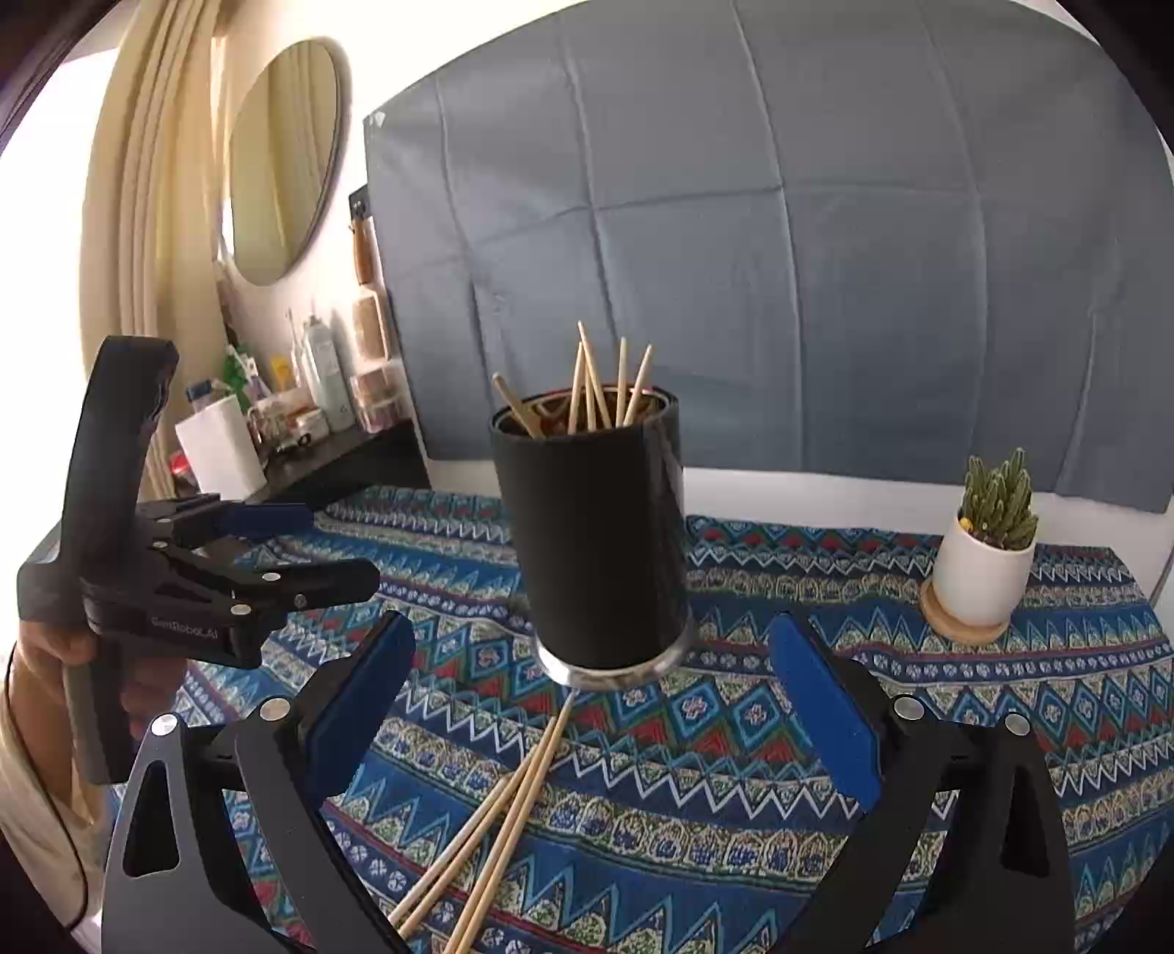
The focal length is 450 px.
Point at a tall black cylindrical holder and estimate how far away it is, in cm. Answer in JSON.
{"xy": [593, 505], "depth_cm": 21.9}
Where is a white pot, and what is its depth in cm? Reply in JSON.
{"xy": [963, 577], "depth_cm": 21.7}
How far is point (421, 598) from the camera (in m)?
0.38
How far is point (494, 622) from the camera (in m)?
0.33
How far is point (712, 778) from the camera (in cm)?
19.5
